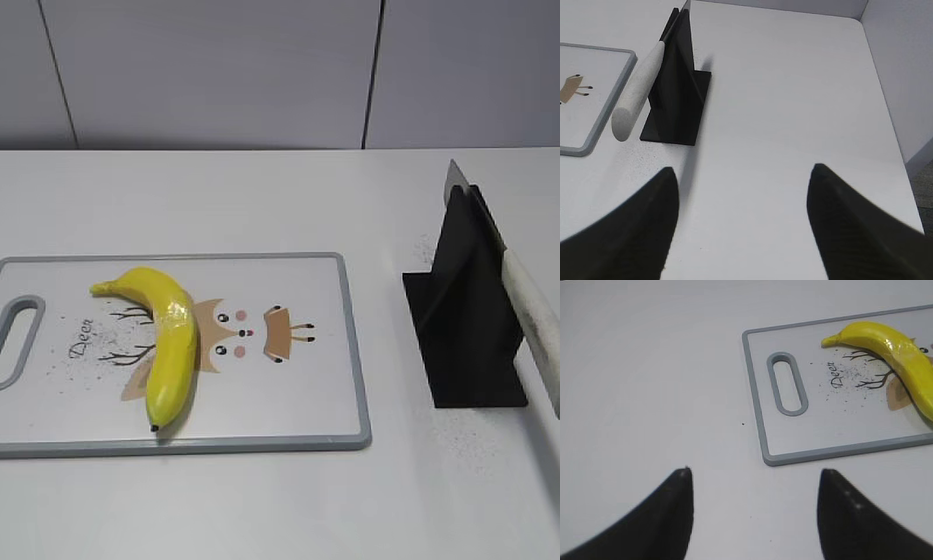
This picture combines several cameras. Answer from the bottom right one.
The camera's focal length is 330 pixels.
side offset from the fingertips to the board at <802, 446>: right by 5.6 centimetres
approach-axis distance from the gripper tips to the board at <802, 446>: 24.0 centimetres
